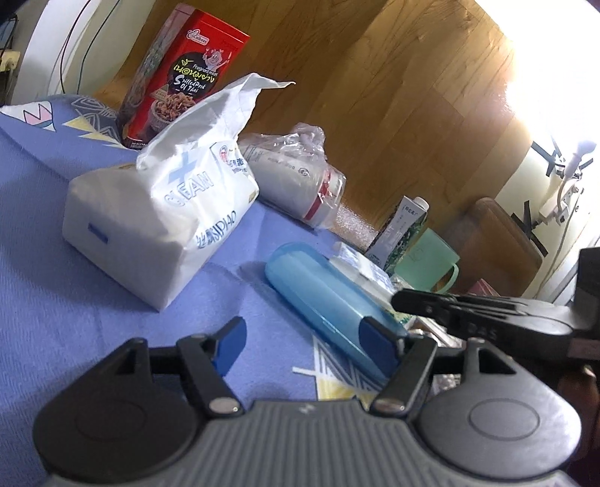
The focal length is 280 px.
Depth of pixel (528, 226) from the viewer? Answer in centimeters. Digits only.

51.3

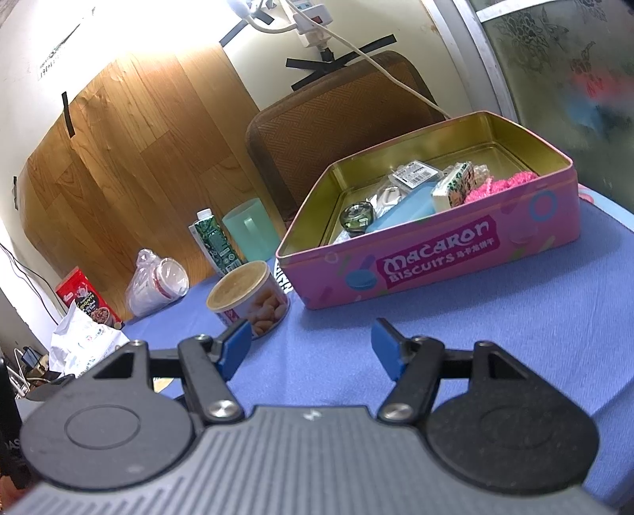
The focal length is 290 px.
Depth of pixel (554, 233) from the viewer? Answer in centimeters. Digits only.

18.3

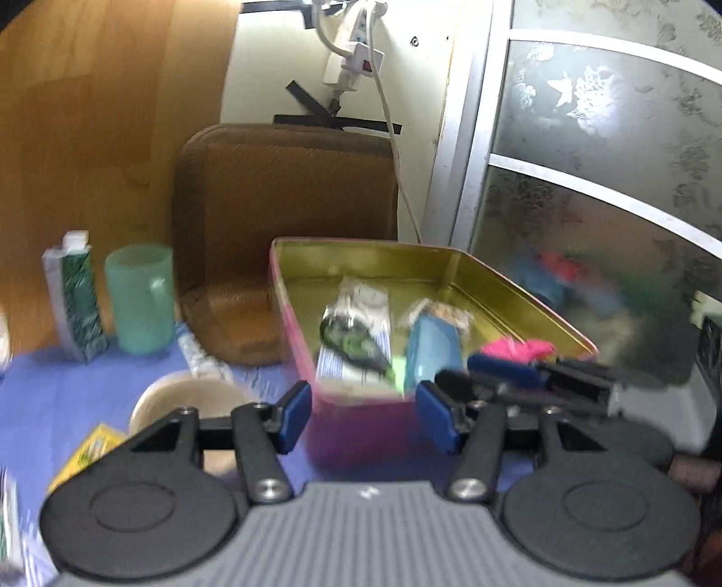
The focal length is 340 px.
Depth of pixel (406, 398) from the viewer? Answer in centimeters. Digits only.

19.3

